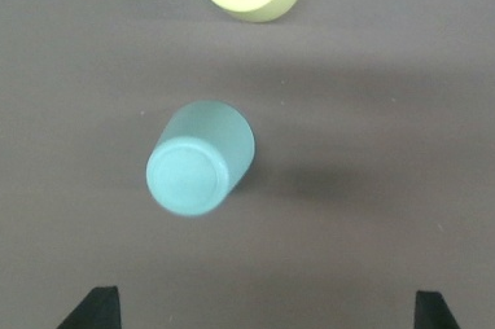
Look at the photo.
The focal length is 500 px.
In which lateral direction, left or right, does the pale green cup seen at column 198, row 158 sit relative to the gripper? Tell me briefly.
Left!
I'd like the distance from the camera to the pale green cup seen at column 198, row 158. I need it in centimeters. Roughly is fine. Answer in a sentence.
That's 33 centimeters.
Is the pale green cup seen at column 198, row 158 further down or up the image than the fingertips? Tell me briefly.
In the image, the pale green cup seen at column 198, row 158 appears further up.
